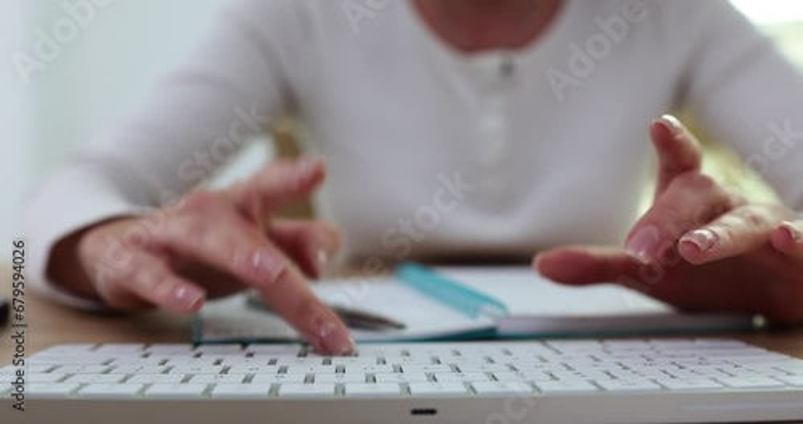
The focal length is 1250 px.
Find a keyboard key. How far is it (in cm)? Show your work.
Location: (111, 391)
Edge pixels: (79, 392), (143, 386)
Apparent size = sqrt((143 - 79)^2 + (392 - 386)^2) = 64 px
Physical size: about 1.9 cm
Depth = focal length * physical size / apparent size = 1250 * 1.9 / 64 = 37.1 cm
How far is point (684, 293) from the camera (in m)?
0.497
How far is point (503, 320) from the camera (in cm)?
47.7
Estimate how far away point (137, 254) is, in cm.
48.4
